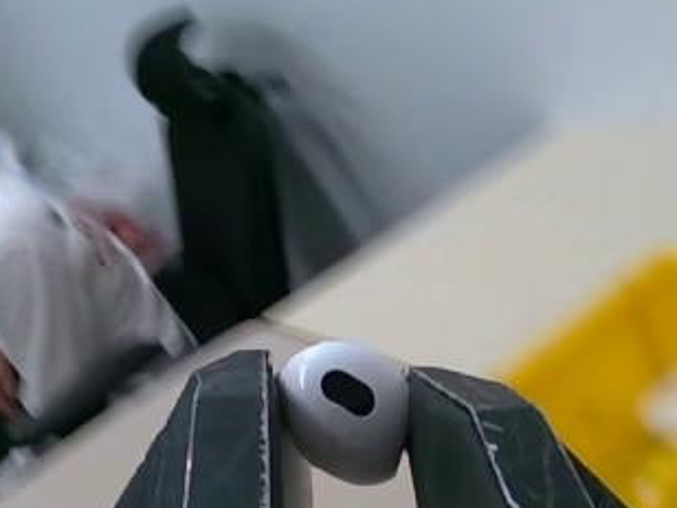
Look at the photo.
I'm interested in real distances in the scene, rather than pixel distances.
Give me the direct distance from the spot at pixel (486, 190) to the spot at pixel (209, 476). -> Around 82.7 centimeters
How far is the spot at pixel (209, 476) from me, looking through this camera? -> Around 6.6 centimeters
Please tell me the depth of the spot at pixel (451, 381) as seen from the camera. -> Around 9.0 centimeters
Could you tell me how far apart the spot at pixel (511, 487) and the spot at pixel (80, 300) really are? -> Around 116.4 centimeters
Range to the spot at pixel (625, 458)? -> Around 40.2 centimeters
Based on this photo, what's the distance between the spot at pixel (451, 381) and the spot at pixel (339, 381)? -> Around 1.3 centimeters
